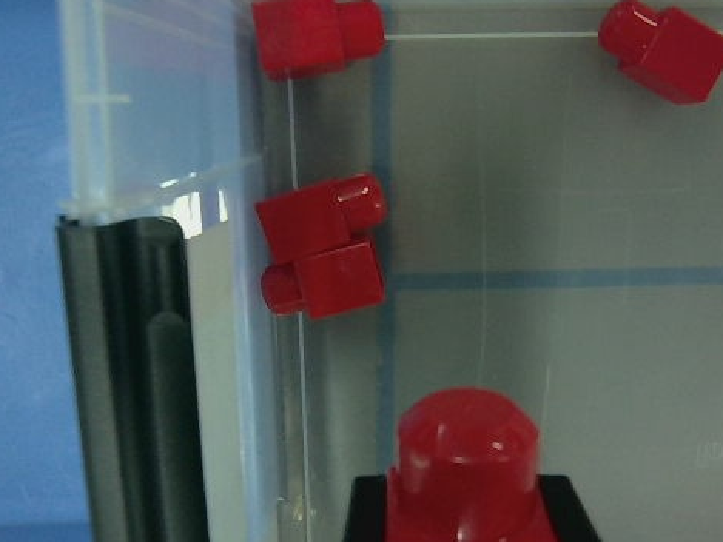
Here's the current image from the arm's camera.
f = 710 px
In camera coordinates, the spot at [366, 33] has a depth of 33 centimetres.
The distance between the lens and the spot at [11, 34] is 35 centimetres.
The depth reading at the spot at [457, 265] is 38 centimetres.
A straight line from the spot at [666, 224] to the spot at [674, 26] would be 10 centimetres long.
